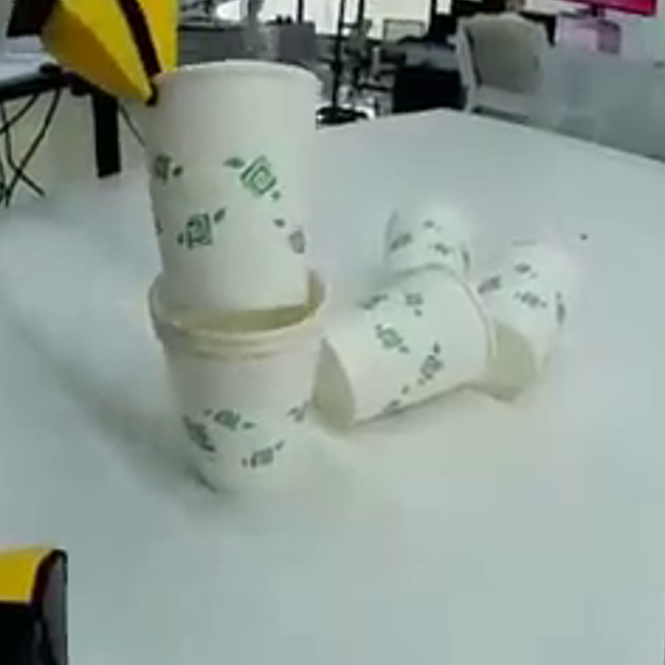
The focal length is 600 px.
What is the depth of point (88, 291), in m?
0.421
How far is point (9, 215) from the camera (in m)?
0.558
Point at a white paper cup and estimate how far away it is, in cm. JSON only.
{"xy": [412, 342], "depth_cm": 29.6}
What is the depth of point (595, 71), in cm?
109.7
